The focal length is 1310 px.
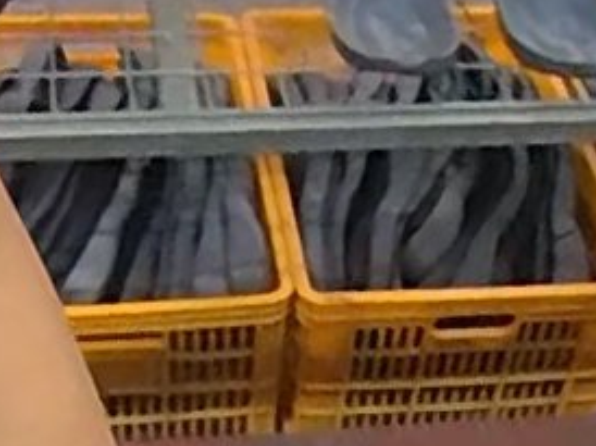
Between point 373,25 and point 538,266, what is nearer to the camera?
point 373,25

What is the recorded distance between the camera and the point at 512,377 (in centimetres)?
169.1

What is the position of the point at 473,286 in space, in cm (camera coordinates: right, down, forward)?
(21.6, 7.8, 162.1)

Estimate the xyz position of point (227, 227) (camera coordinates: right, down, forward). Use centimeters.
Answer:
(-8.6, 0.6, 160.6)

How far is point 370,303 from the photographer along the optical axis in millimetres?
1576

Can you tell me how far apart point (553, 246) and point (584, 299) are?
3.01 inches

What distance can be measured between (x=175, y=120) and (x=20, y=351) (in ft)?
2.723

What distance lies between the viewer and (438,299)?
1.612 m

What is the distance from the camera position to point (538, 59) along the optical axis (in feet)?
3.967

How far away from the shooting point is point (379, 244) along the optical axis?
5.441 feet

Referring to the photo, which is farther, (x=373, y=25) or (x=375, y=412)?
(x=375, y=412)

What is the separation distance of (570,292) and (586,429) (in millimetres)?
271

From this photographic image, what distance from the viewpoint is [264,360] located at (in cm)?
159.9

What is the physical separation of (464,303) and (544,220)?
16.0 cm

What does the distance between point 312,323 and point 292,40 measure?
482 mm

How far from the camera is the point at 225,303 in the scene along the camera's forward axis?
157.0cm

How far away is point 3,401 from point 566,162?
4.900 feet

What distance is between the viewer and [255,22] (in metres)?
1.901

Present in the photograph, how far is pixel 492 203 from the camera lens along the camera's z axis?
1706 millimetres

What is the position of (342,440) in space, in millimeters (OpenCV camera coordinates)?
(46, 223, 1337)
